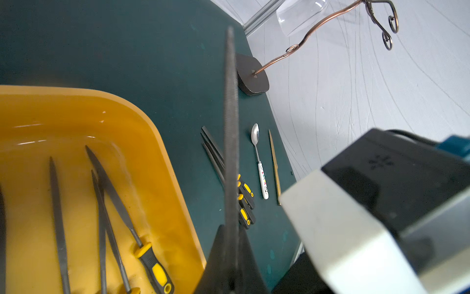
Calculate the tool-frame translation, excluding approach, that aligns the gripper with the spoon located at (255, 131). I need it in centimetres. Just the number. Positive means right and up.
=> (5.7, -7.8)
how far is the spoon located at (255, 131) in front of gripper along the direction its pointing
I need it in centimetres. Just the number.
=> 32.7
